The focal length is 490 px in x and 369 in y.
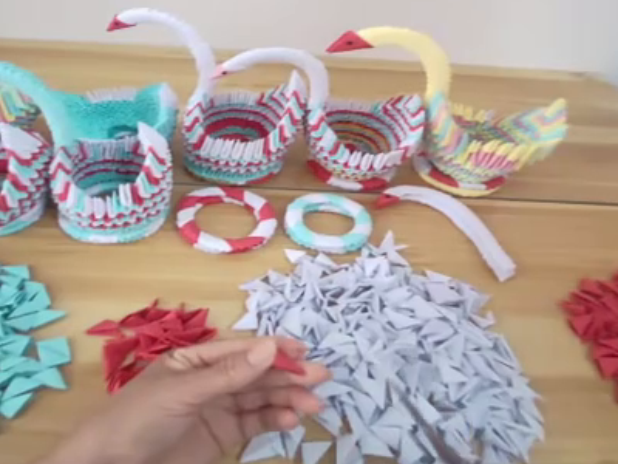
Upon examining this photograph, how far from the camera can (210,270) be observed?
444mm

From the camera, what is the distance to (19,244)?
0.436 metres

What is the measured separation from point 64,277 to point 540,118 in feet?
1.680

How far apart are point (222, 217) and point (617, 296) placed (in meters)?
0.360

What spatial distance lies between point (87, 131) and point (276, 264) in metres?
0.276

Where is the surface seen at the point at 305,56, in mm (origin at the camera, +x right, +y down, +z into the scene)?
(-1, -196, 386)

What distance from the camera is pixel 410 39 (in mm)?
424

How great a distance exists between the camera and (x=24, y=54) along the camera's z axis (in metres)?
0.651

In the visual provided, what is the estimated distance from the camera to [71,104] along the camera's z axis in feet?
1.551

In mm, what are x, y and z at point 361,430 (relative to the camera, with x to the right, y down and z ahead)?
(30, 162, 376)

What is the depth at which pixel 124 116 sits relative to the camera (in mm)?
500

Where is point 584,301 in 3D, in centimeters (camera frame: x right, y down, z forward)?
(23.1, 7.0, 48.5)

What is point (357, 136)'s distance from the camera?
0.555m

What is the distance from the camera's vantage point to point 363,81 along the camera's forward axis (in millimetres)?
652

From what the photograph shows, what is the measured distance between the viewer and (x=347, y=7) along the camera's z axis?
0.577 metres
